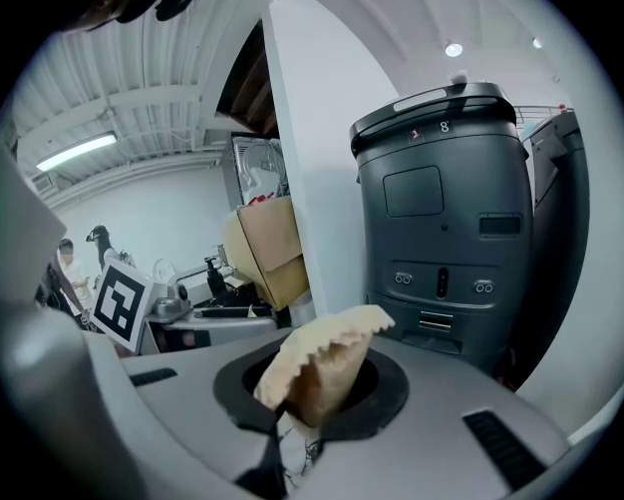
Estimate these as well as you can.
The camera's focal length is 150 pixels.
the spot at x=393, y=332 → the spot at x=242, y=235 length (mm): 682
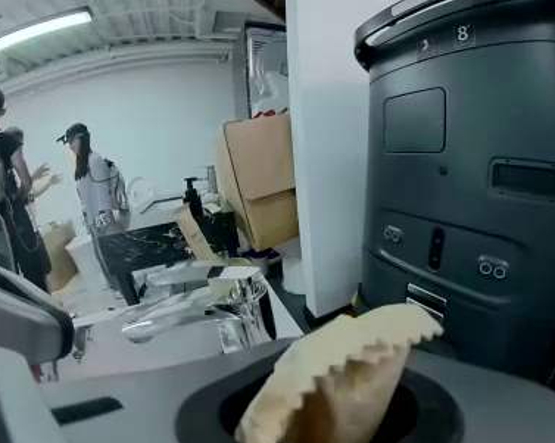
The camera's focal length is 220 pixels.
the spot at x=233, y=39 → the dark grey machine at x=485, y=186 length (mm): 3207
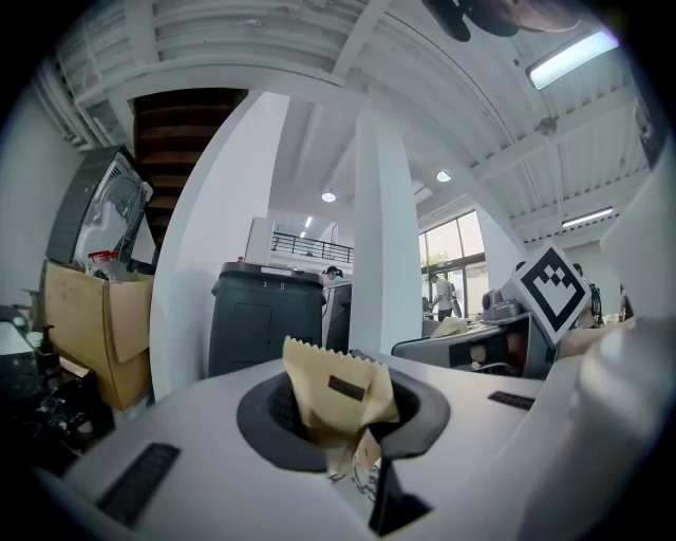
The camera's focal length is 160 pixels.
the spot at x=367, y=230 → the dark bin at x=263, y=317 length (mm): 591
